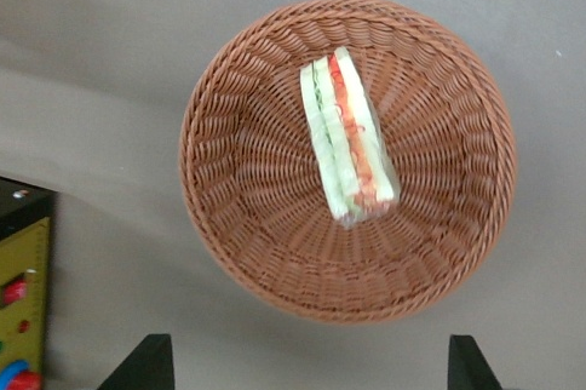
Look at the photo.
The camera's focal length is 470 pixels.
Q: From the camera's view, does the sandwich sit to the right or to the left of the basket at pixel (231,217)?
A: right
Q: if the fingers only open to 0.63 meters, is the basket at pixel (231,217) too wide for them? (Y/N)
A: N
Q: If you start at the basket at pixel (231,217) and move toward the sandwich in the picture, do you go down or up?
A: up
